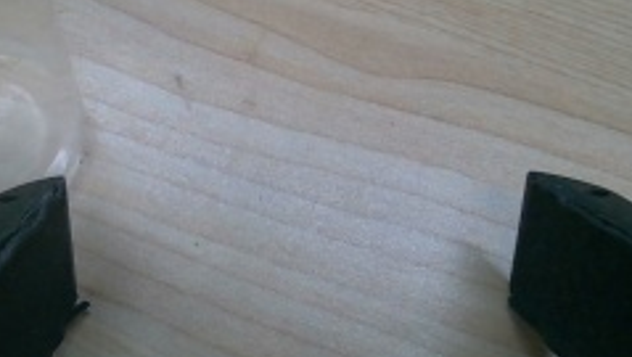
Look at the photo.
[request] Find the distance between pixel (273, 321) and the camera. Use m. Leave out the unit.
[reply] 0.102
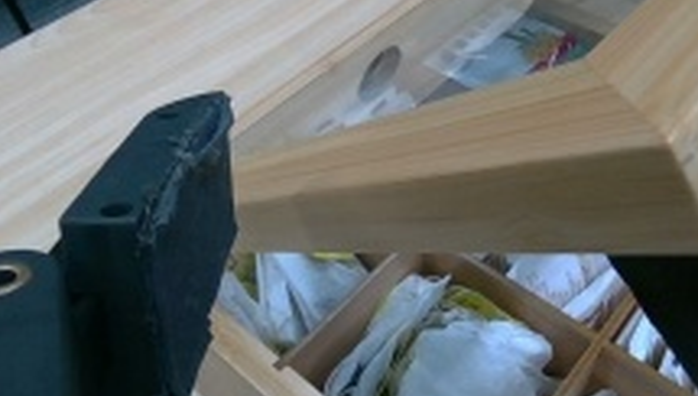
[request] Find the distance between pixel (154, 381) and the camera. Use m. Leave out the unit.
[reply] 0.083
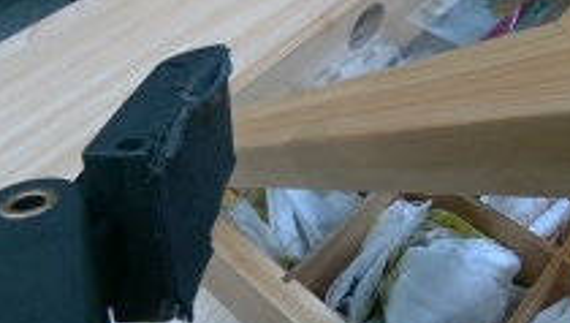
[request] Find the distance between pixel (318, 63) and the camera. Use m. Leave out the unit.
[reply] 0.284
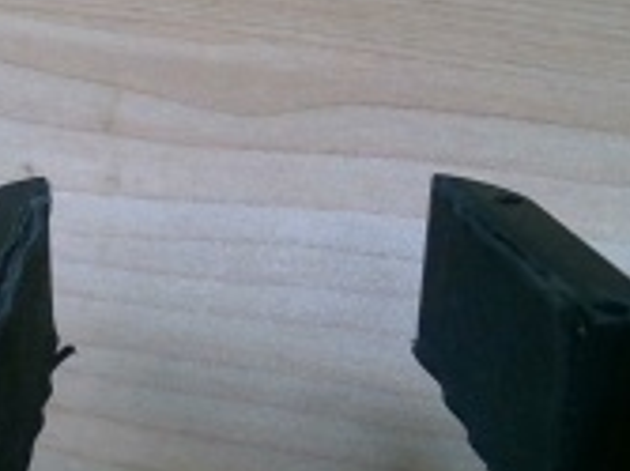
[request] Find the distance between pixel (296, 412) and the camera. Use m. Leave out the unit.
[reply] 0.129
